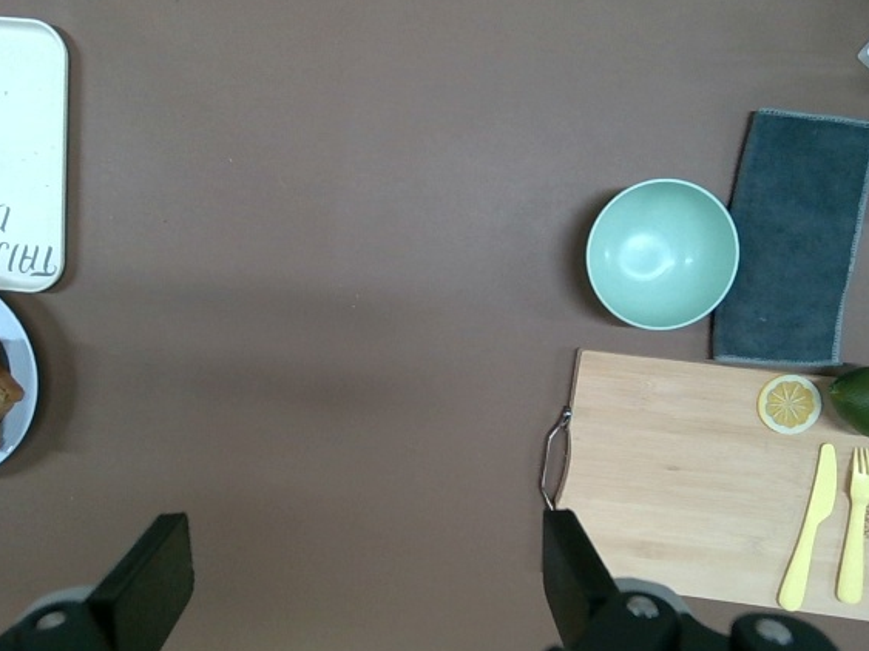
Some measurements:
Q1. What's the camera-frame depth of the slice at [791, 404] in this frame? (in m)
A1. I'd estimate 0.570 m.

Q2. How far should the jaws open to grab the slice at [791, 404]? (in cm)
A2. 5.8 cm, roughly.

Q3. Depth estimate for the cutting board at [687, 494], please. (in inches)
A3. The cutting board at [687, 494] sits about 23.0 in away.

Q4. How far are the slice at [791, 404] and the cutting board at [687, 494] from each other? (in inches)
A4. About 5.1 in, straight-line.

